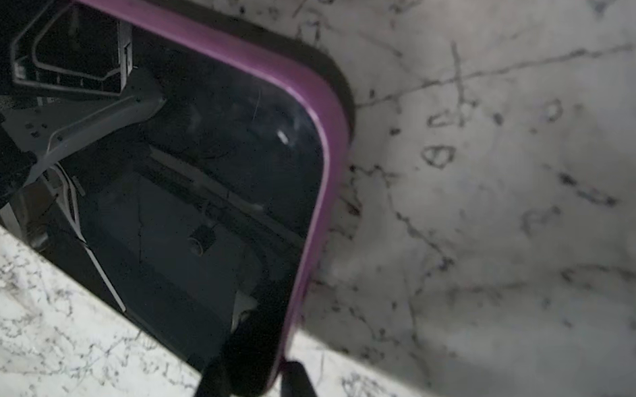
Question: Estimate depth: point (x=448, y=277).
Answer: About 0.094 m.

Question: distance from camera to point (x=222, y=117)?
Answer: Point (x=222, y=117) sits about 0.079 m away.

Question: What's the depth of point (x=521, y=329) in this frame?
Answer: Depth: 0.094 m.

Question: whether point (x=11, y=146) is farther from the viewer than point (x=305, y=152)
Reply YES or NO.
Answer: YES

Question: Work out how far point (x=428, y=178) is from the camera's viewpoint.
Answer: About 0.086 m.

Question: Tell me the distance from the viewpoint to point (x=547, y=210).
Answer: Somewhere near 0.082 m.

